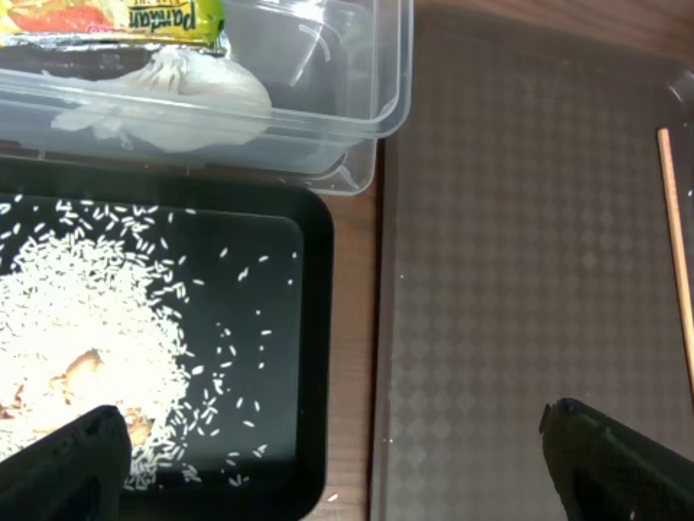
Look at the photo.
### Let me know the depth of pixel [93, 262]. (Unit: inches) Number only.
11

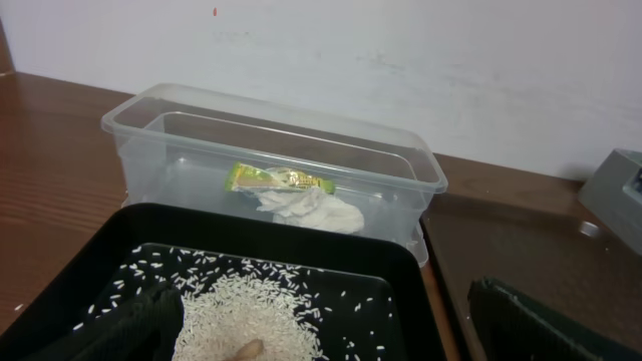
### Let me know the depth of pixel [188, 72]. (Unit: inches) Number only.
22

